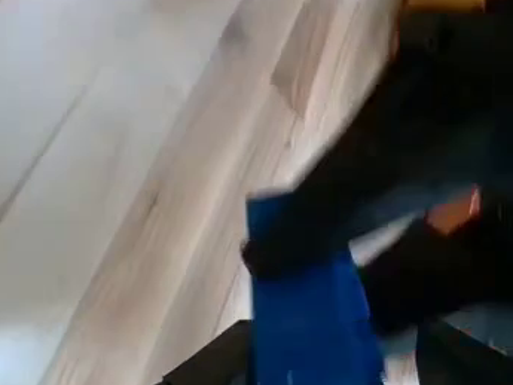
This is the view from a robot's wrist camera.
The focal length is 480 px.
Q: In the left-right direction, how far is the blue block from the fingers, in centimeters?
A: Left 0.5 cm.
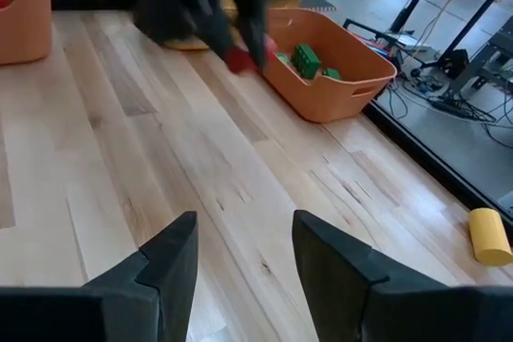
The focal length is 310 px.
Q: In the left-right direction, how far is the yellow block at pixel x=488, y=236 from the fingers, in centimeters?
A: Right 28.9 cm.
